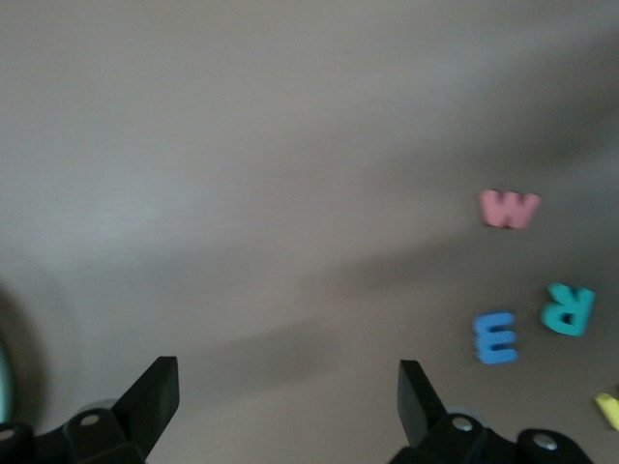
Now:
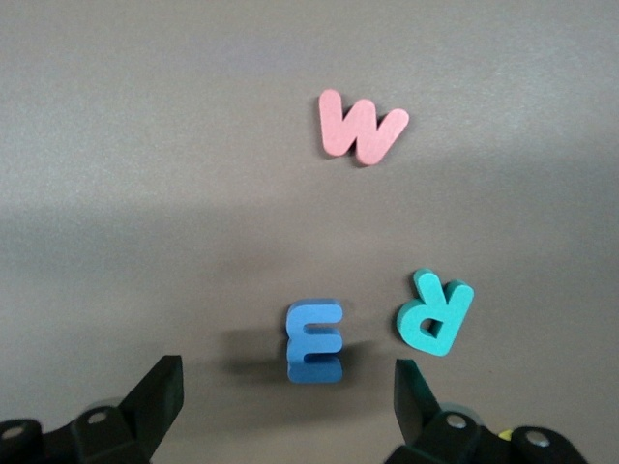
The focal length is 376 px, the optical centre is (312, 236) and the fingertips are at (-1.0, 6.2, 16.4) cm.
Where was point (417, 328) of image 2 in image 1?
[557, 320]
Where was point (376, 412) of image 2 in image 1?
[540, 376]
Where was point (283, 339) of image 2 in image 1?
[473, 338]
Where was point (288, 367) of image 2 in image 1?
[481, 354]
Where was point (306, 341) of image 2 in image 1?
[489, 337]
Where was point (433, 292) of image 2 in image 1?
[565, 296]
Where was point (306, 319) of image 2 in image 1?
[487, 323]
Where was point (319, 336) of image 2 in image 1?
[498, 333]
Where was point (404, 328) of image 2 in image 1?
[548, 321]
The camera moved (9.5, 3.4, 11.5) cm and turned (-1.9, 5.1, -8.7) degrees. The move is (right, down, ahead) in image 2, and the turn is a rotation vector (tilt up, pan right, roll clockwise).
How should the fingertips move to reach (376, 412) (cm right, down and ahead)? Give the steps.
Match in image 1: (540, 376)
Lens distortion: small
Without the rotation = (540, 376) rotated by (1.9, -5.1, 8.7) degrees = (473, 384)
Disparity in x = 473 - 376 = 97 px
Pixels from centre = 473 - 312 = 161 px
Depth = (focal length × move right - pixels from centre × move ahead) / disparity = (376 × 9.5 - 161 × 11.5) / 97 = (3572 - 1851.5) / 97 = 1720.5 / 97 = 17.7 cm
Right of the camera = (x - centre x) × depth / focal length = (376 - 312) × 17.7 / 376 = 3.0 cm
Down from the camera = (y - centre y) × depth / focal length = (412 - 236) × 17.7 / 376 = 8.3 cm
From the fingertips = (right, down, depth) - fingertips = (3.0, 8.3, 17.7) - (-1.0, 6.2, 16.4) = (4.0, 2.1, 1.3) cm
Would closing now pinch that exact spot? no
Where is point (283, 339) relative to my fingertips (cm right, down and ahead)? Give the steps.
Match in image 1: (473, 338)
Lens distortion: small
Without the rotation = (473, 338) rotated by (1.9, -5.1, 8.7) degrees = (418, 342)
Disparity in x = 418 - 283 = 135 px
Pixels from centre = 418 - 312 = 106 px
Depth = (focal length × move right - pixels from centre × move ahead) / disparity = (376 × 9.5 - 106 × 11.5) / 135 = (3572 - 1219) / 135 = 2353 / 135 = 17.4 cm
Right of the camera = (x - centre x) × depth / focal length = (283 - 312) × 17.4 / 376 = -1.3 cm
Down from the camera = (y - centre y) × depth / focal length = (339 - 236) × 17.4 / 376 = 4.8 cm
From the fingertips = (right, down, depth) - fingertips = (-1.3, 4.8, 17.4) - (-1.0, 6.2, 16.4) = (-0.3, -1.4, 1.0) cm
Would closing now pinch that exact spot? maybe
